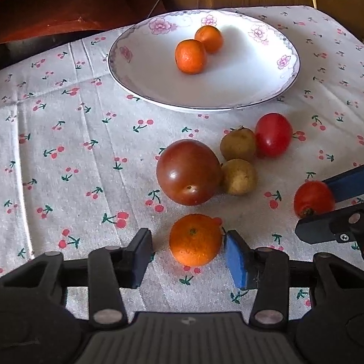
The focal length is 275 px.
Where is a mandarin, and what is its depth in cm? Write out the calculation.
Pixel: (196, 239)
Edges: (194, 267), (196, 213)
Size in pixels = √((196 - 194)² + (267 - 213)²) = 54 px
True size ≈ 3.1 cm
Depth = focal length × true size / size in pixels = 275 × 3.1 / 54 = 15.8 cm
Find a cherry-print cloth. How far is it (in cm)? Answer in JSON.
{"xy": [1, 155], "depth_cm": 20.9}
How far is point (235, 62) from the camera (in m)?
0.27
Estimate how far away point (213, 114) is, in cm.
23.6
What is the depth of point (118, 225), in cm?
17.5
